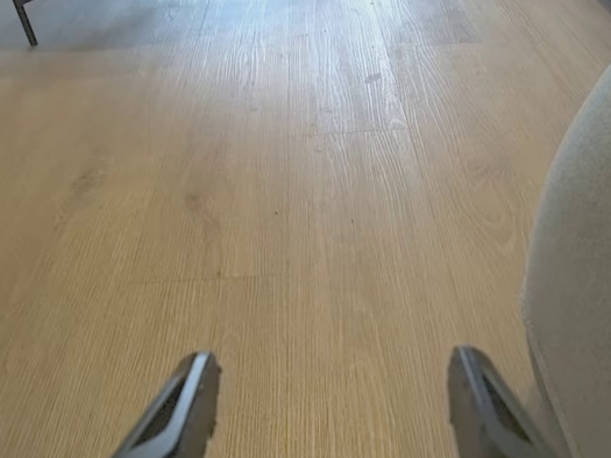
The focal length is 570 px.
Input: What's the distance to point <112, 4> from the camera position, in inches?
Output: Estimated at 54.5in.
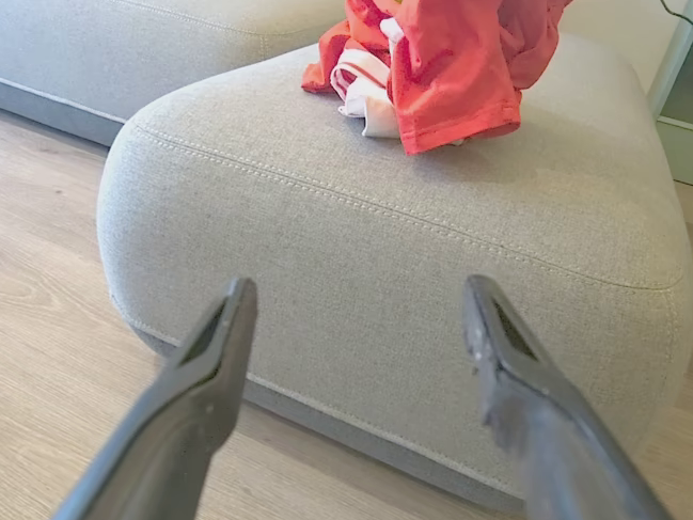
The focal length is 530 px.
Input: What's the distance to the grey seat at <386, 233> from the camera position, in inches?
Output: Estimated at 16.4in.
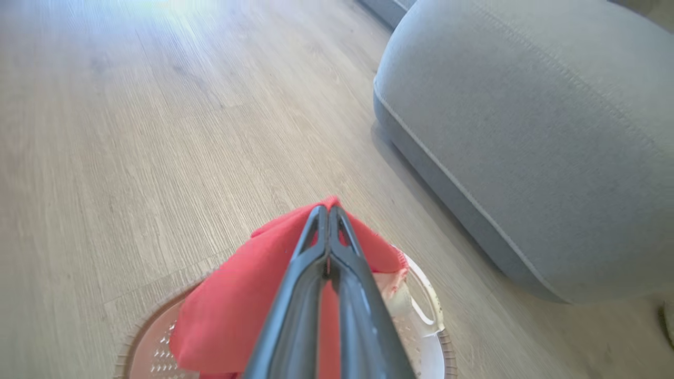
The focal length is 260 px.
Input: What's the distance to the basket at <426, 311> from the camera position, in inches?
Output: Estimated at 11.5in.
